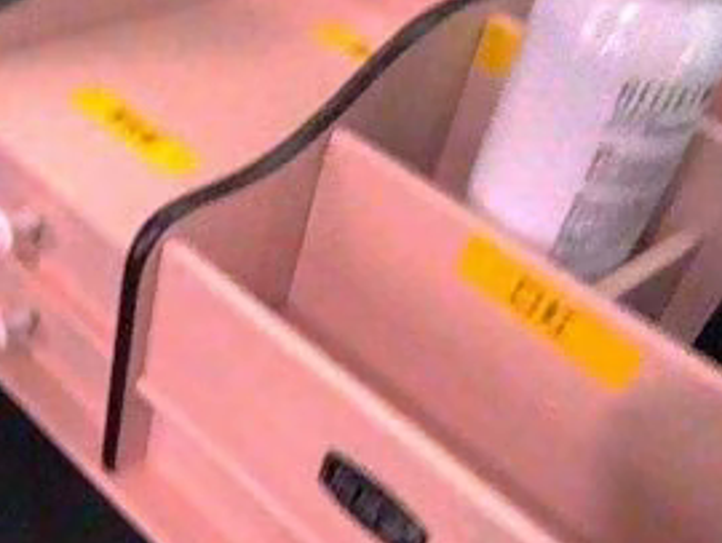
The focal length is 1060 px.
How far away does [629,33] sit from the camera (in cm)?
24.0

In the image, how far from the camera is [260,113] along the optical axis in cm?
33.2

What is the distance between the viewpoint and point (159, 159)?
298 millimetres

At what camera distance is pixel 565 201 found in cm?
26.1

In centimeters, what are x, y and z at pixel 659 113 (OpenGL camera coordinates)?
(6.3, 3.3, -24.7)

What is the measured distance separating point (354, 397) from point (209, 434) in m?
0.056

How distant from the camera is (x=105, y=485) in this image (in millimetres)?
299

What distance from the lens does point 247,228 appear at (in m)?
0.281

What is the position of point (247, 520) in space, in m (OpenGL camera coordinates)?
(-0.030, -0.067, -0.278)

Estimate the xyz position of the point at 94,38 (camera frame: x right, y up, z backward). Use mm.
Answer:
(-87, 76, -344)

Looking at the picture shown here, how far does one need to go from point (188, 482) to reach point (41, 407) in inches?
2.28

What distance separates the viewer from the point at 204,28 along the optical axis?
369 millimetres

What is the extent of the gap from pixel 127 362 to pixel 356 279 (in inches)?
2.67

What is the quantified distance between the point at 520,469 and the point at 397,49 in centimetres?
11.5

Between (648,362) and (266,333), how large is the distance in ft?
0.276

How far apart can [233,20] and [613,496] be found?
8.29 inches

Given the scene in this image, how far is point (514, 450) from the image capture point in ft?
0.916

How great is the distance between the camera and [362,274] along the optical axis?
0.967ft
